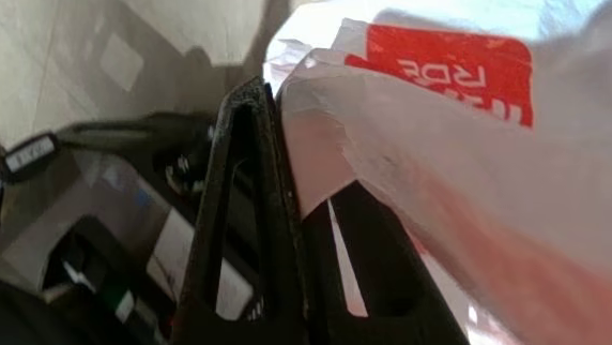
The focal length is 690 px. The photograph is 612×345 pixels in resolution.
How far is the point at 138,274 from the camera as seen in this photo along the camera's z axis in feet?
1.95

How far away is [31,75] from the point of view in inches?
39.81

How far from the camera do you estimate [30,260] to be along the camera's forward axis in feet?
2.28

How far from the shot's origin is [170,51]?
0.81 m

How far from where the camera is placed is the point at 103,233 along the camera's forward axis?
605 mm

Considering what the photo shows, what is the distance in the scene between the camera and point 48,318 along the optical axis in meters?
0.48

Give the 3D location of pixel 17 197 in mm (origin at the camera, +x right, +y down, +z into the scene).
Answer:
(-307, 27, 710)

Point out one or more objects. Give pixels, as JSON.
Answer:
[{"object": "red label", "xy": [449, 69]}]

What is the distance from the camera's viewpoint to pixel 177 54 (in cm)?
80.4

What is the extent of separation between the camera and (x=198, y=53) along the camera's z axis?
787mm
